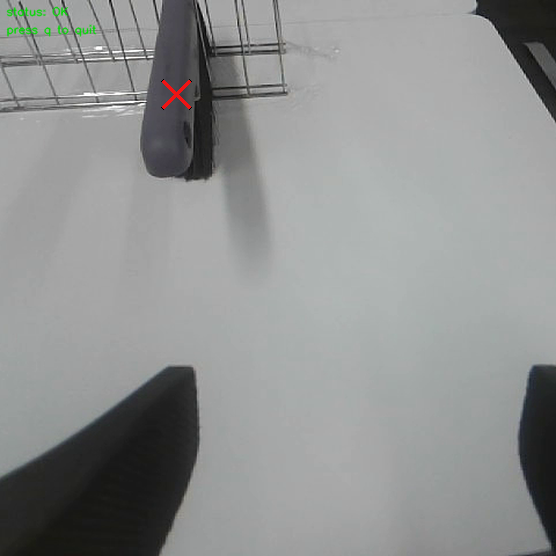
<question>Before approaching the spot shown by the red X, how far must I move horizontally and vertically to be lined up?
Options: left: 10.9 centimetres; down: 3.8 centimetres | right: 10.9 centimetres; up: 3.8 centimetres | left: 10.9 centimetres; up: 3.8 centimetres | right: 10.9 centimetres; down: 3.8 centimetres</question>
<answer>left: 10.9 centimetres; up: 3.8 centimetres</answer>
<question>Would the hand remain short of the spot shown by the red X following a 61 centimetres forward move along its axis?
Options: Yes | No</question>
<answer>No</answer>
